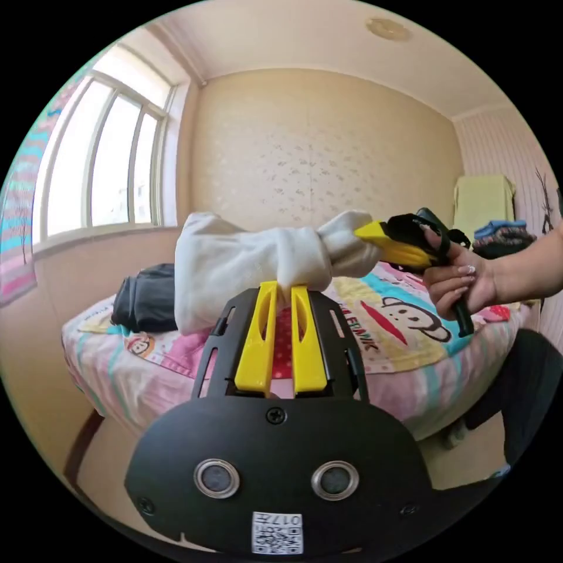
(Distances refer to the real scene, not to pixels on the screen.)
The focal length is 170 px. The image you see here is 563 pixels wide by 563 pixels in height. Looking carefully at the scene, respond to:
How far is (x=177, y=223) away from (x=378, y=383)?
1.878m

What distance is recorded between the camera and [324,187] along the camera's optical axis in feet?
4.946

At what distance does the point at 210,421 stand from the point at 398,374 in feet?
0.806

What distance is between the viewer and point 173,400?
173 millimetres

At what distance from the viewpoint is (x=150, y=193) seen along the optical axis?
3.836 feet

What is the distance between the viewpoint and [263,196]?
1.566 m

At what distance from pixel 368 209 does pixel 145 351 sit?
6.604 ft

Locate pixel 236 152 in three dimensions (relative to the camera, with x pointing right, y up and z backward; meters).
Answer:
(-0.511, 1.448, -1.392)

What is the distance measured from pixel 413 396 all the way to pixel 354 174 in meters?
1.946

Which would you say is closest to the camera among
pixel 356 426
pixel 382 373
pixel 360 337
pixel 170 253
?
pixel 356 426

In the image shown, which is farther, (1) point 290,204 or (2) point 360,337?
(1) point 290,204

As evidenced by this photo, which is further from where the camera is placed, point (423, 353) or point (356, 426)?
point (423, 353)

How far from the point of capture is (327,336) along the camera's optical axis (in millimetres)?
81

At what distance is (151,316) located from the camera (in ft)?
0.880

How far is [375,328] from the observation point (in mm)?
278

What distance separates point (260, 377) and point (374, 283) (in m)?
0.546

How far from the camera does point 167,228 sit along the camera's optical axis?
1.246 m

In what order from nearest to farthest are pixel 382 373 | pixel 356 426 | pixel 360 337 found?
pixel 356 426, pixel 382 373, pixel 360 337

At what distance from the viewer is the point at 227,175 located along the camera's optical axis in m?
1.483

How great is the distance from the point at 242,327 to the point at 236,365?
2.2cm

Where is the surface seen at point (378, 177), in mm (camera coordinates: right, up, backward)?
(1043, 1207, -1415)

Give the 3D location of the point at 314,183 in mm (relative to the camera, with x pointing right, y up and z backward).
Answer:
(315, 1066, -1498)

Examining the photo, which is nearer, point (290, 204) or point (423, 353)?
point (423, 353)
